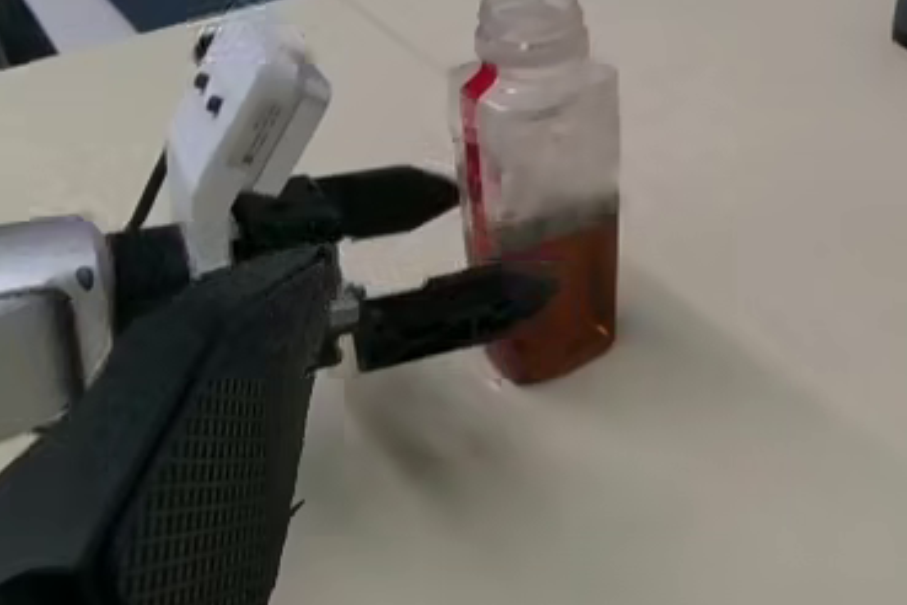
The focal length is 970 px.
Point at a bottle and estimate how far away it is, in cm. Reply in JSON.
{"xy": [539, 183], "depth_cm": 33.6}
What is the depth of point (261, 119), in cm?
26.3
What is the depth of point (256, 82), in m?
0.26
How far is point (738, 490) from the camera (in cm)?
34.5
